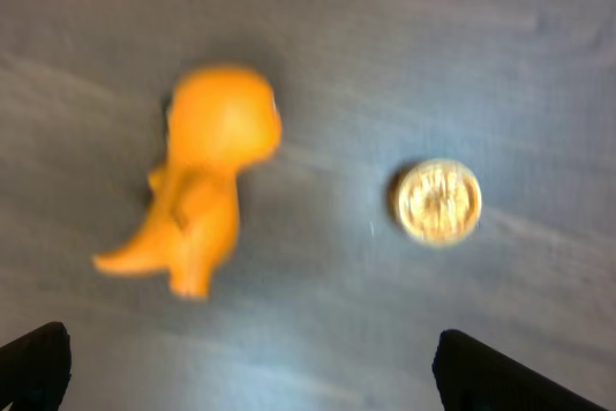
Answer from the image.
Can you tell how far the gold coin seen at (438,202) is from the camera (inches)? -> 9.2 in
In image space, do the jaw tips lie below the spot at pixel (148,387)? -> no
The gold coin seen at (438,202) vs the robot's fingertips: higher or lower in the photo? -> higher
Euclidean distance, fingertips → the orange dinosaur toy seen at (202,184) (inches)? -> 5.7 in
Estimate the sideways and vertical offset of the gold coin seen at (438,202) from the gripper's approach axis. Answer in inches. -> 4.6 in right, then 1.1 in down
